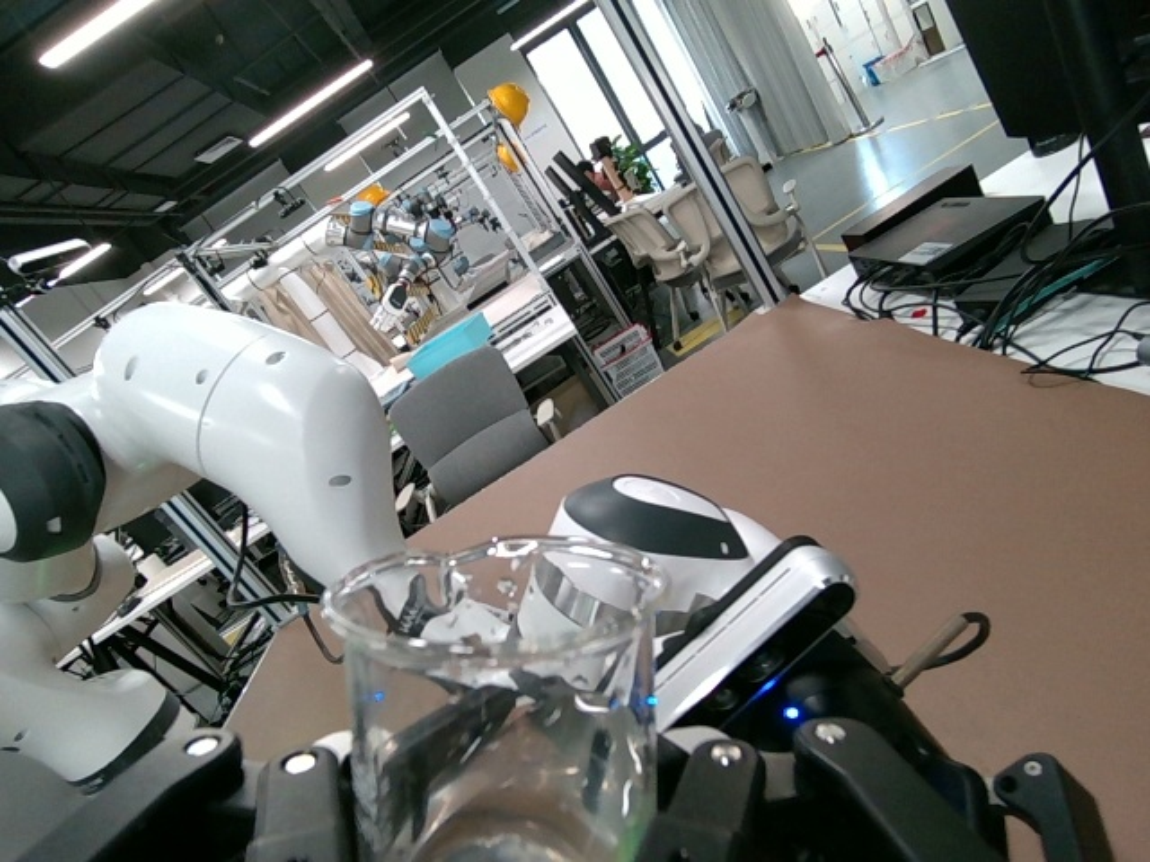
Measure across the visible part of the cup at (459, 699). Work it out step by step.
Actual size ≈ 4.1 cm
Edges: (351, 699), (653, 699)
Size in the image = 653 - 351 = 302 px
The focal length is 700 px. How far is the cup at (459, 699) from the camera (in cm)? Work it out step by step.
Distance from the camera = focal length · actual size / size in the image = 700 · 4.1 / 302 = 9.5 cm
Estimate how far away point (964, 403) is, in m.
0.72
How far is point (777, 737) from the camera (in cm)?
21.8
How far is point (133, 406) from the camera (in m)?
0.42
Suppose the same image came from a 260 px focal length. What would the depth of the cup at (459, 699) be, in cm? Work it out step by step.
Distance from the camera = focal length · actual size / size in the image = 260 · 4.1 / 302 = 3.5 cm
